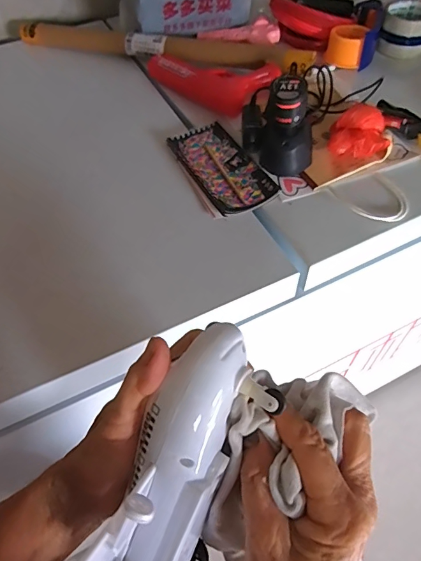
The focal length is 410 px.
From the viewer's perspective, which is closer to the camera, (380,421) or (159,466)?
(159,466)

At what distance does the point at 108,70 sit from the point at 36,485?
723mm

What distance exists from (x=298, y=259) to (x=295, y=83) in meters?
0.208

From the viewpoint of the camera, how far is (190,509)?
211 millimetres

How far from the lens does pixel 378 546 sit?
1.074m

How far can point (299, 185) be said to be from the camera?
545 millimetres

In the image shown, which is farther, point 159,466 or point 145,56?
point 145,56

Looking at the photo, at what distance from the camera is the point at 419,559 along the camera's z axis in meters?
1.029

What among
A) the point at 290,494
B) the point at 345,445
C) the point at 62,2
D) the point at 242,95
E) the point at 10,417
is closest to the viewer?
the point at 290,494

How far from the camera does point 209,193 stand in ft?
1.763

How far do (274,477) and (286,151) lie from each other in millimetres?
429

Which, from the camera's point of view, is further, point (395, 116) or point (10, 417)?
point (395, 116)

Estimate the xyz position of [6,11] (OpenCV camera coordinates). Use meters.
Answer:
(-0.422, -0.555, 0.853)

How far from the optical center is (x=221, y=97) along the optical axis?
641 millimetres

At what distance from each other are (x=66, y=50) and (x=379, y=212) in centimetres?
66.7

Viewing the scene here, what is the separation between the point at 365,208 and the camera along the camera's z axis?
51.3 centimetres

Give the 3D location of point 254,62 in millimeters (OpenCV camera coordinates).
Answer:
(71, -357, 675)

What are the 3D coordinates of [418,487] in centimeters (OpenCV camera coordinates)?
(57.4, 57.2, 114.2)

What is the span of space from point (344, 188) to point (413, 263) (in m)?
0.415

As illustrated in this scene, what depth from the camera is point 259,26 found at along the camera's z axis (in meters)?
0.745

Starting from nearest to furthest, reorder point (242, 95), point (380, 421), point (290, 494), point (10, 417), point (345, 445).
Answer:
point (290, 494)
point (345, 445)
point (10, 417)
point (242, 95)
point (380, 421)

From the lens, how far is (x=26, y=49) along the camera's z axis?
79.6 cm

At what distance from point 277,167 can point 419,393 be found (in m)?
1.082
